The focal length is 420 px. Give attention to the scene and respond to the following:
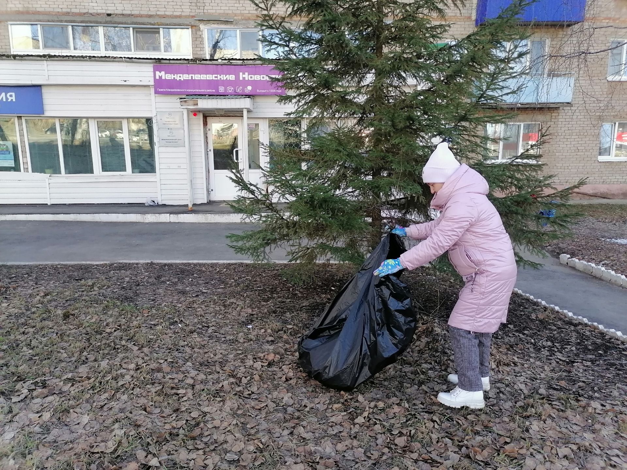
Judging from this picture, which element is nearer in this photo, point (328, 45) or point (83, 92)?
point (328, 45)

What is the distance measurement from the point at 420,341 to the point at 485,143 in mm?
2045

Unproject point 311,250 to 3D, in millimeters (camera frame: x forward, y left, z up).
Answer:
(4441, 26, -164)

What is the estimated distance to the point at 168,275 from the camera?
578 centimetres

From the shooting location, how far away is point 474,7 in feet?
44.4

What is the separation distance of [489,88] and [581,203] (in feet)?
39.4

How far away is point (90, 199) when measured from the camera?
40.4ft

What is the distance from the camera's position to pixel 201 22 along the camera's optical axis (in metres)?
12.5

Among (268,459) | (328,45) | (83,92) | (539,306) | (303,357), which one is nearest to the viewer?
(268,459)

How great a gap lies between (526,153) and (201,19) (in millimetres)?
11341

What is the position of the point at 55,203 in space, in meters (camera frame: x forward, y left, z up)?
(12.24, 7.52, 0.92)

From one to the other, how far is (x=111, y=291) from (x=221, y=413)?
292cm

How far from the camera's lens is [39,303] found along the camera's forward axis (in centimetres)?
450

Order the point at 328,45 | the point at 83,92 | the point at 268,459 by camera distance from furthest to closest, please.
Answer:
the point at 83,92 → the point at 328,45 → the point at 268,459

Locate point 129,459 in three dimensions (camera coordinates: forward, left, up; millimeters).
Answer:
(2314, 1015, -1241)

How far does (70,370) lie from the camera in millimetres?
3193

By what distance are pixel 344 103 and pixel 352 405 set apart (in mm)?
2778

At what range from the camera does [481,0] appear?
13.3 metres

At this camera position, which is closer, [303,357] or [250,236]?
[303,357]

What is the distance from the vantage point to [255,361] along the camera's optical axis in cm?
341

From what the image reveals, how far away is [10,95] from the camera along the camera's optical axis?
37.4 feet

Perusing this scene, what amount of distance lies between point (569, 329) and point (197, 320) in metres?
3.74

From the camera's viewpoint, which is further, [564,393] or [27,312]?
[27,312]
